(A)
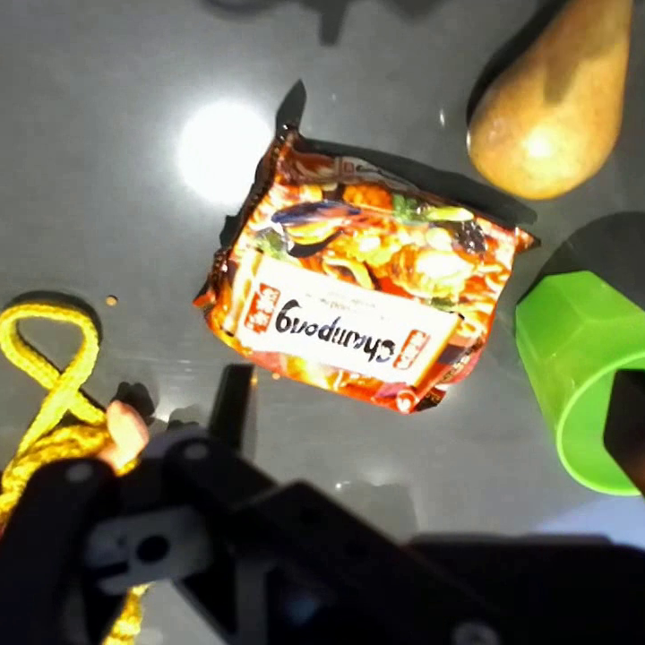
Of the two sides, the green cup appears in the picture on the right.
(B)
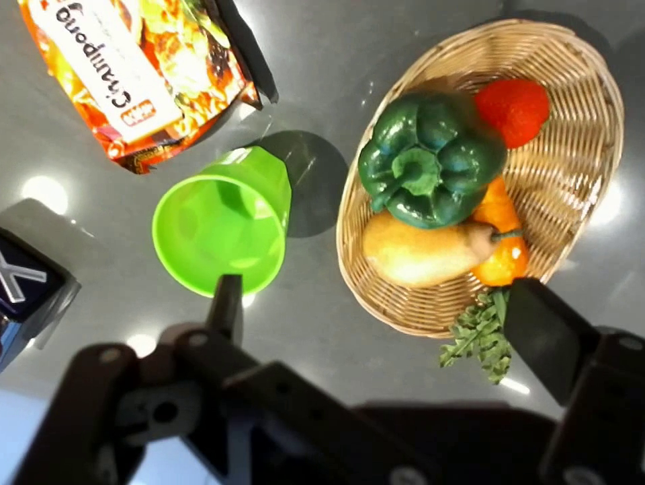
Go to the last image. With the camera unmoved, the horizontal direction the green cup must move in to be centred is right.
